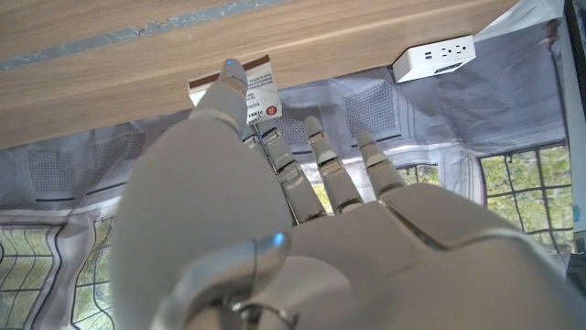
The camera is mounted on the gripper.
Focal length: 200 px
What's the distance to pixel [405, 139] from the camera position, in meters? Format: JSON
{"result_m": 0.490}

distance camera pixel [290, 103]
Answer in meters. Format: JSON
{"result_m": 0.521}

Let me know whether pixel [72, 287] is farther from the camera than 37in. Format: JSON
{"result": false}

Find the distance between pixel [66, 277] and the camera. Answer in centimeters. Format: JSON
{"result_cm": 48.7}

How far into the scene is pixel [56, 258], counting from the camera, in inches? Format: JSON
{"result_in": 19.9}

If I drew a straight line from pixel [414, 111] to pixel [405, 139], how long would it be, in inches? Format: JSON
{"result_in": 2.4}

